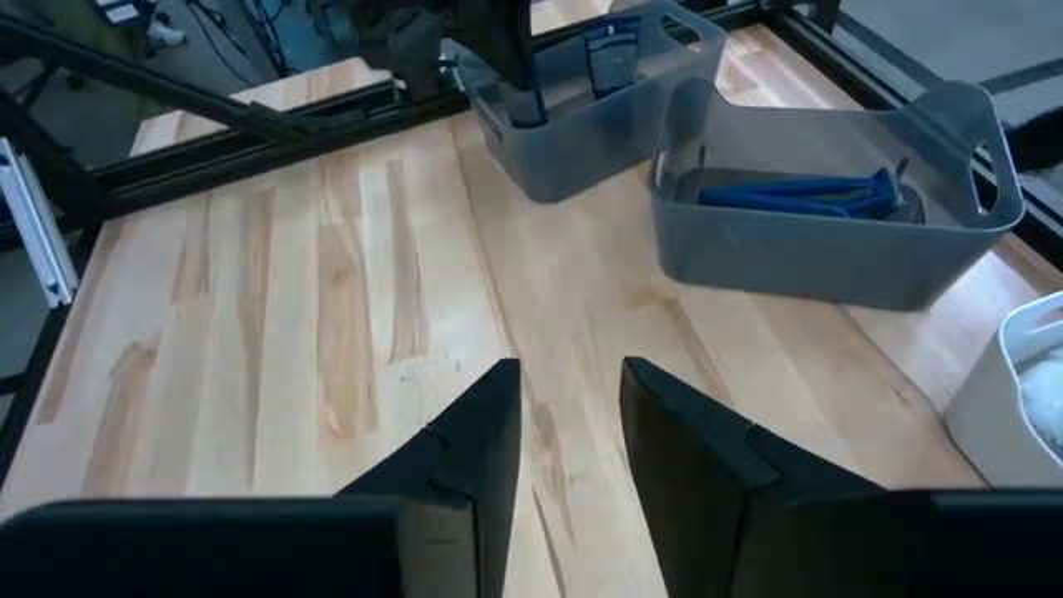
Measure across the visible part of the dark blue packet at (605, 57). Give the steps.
Actual size ≈ 4.1 cm
Endpoints: (586, 59), (636, 56)
Apparent size = sqrt((636 - 586)^2 + (59 - 56)^2) = 50 px
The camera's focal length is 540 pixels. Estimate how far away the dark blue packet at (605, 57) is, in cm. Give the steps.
Depth = focal length * actual size / apparent size = 540 * 4.1 / 50 = 44.3 cm
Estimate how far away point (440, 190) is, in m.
0.495
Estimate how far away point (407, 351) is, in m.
0.392
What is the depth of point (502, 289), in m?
0.412
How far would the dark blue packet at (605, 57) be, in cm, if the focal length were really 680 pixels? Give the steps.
Depth = focal length * actual size / apparent size = 680 * 4.1 / 50 = 55.8 cm
